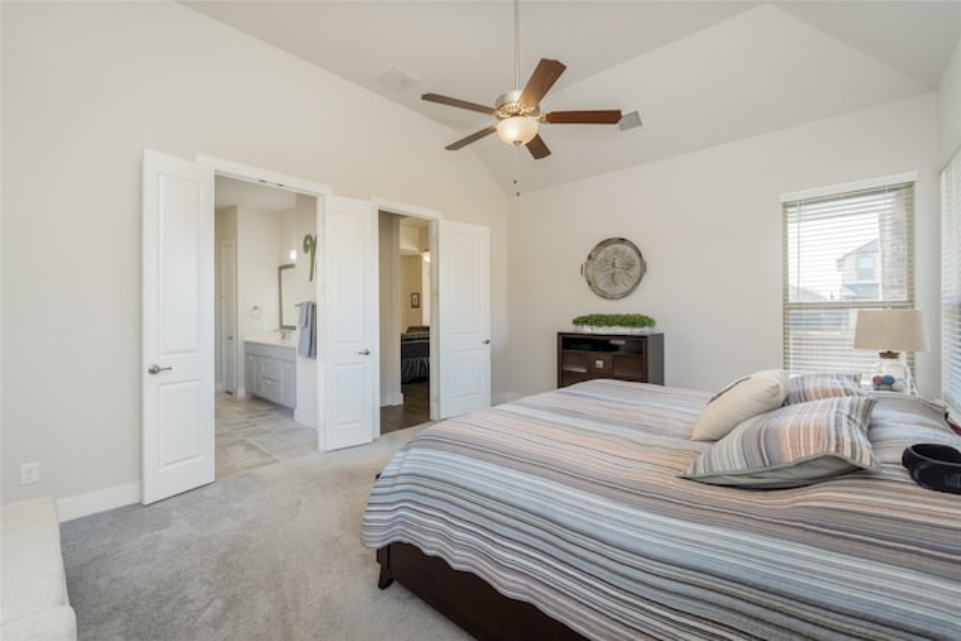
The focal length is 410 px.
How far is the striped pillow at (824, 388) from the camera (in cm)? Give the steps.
Endpoints: (787, 390), (861, 381)
True size ≈ 33.6 cm
Apparent size = √((861 - 787)² + (390 - 381)²) = 75 px
Distance from the camera = focal length · true size / apparent size = 410 · 33.6 / 75 = 183.7 cm
